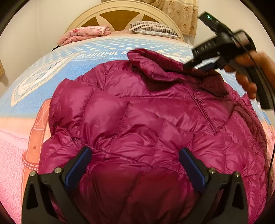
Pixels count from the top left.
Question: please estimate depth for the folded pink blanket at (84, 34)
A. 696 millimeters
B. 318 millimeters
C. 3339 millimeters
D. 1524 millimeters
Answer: A.

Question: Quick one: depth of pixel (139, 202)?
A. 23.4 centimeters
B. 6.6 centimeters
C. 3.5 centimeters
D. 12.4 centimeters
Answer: B.

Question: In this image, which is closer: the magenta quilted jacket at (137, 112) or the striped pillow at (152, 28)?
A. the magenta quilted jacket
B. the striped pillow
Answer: A.

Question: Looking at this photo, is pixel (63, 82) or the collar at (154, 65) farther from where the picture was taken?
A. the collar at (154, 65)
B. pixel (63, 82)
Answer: A.

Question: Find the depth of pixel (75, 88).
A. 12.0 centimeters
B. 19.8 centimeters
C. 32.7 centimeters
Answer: A.

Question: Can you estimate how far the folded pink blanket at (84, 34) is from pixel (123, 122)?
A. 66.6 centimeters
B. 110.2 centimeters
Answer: B.

